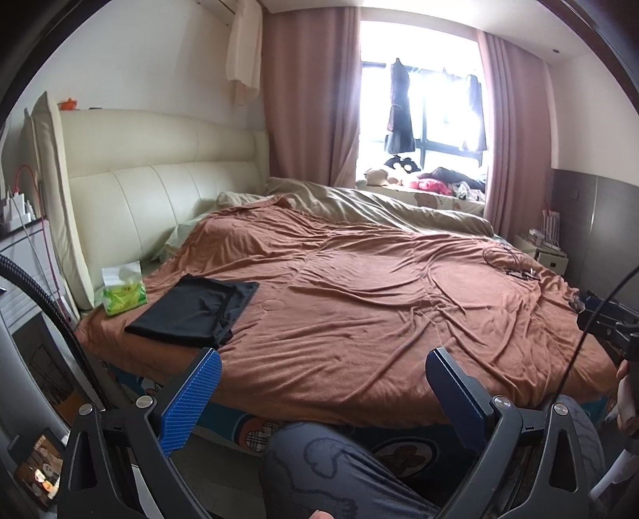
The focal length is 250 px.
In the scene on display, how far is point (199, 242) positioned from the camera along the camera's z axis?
30.68 inches

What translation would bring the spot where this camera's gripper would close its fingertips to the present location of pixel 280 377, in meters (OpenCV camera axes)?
(-0.062, 0.120, 0.222)

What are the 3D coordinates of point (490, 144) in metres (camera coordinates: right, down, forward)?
(1.229, -0.965, 1.269)

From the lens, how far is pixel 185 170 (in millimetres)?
914

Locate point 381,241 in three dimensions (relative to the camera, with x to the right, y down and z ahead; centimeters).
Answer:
(24.9, -14.8, 98.7)

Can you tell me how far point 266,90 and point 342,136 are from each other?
66.7 cm

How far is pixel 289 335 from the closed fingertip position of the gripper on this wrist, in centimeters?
33.7

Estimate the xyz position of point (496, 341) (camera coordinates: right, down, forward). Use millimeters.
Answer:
(387, 143, 427)

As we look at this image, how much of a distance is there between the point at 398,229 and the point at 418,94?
1.517 meters

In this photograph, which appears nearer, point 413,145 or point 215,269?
point 215,269

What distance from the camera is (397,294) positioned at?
2.058 ft

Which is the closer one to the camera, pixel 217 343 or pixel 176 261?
pixel 217 343

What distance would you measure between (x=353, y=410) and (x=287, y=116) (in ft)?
5.696

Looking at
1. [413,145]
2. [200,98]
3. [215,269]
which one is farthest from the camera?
[413,145]

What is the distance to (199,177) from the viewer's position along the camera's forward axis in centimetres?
100.1

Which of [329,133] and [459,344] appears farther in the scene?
[329,133]

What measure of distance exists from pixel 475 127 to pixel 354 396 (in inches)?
92.81

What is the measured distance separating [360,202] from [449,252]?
0.595 meters

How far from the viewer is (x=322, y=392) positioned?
1.111 feet

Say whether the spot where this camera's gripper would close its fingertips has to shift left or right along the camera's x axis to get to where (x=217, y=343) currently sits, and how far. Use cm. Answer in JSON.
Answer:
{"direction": "left", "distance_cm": 18.6}

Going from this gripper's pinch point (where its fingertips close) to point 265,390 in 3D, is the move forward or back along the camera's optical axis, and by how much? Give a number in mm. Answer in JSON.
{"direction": "forward", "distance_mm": 213}

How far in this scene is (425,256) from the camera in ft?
2.906

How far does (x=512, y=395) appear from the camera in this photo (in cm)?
29.8

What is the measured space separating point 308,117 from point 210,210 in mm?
1008

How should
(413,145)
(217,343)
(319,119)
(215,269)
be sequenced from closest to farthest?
(217,343) < (215,269) < (319,119) < (413,145)

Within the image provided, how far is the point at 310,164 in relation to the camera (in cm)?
161.7

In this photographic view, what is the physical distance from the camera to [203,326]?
0.446 m
